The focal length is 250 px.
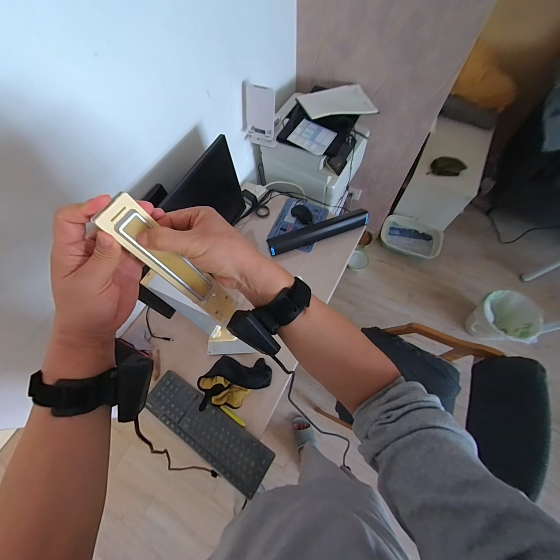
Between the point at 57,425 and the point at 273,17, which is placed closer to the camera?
the point at 57,425

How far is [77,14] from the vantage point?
17.88 inches

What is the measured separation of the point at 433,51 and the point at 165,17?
3.176 feet

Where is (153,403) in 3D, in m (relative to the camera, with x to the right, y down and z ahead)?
(-0.401, 0.394, 0.799)

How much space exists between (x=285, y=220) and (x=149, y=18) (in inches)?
27.79

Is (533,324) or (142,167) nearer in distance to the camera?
(142,167)

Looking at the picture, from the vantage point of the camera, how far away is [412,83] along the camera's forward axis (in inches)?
42.33

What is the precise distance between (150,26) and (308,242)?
0.751 meters

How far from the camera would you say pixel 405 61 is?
1.032 metres

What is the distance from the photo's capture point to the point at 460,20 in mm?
866

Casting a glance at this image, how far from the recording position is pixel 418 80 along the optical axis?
3.455ft

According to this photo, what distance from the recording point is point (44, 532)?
0.760 ft

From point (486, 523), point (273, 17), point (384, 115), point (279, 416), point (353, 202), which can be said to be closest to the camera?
point (486, 523)

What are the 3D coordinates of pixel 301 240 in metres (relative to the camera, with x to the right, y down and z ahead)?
(0.089, -0.161, 1.022)

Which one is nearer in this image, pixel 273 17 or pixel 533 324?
pixel 273 17

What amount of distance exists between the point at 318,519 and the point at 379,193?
1.625 metres

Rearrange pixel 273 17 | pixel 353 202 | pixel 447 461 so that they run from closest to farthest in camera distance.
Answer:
pixel 447 461 < pixel 273 17 < pixel 353 202

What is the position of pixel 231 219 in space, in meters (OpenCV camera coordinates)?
(-0.190, -0.234, 0.983)

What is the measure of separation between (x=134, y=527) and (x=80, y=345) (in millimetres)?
1699

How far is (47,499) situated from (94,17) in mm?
758

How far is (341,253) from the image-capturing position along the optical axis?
0.992 meters

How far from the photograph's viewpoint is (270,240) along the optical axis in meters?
1.008

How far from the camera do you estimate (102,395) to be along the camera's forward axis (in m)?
0.275
